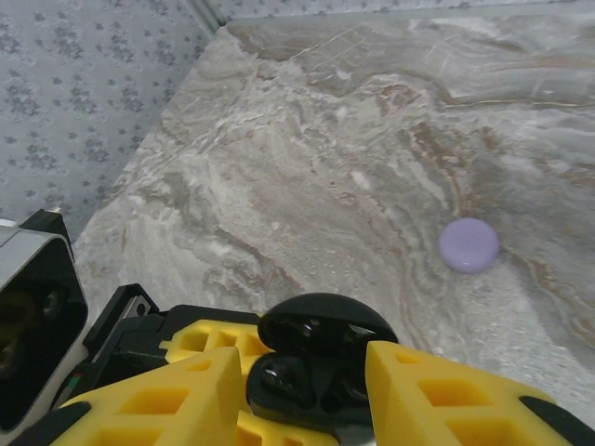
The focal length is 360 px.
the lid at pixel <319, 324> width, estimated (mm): 21
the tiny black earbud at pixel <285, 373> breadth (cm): 1.8
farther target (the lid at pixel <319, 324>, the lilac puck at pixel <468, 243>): lilac puck
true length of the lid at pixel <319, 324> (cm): 4.4
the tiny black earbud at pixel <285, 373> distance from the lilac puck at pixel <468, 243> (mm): 252
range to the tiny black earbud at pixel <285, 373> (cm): 11.7
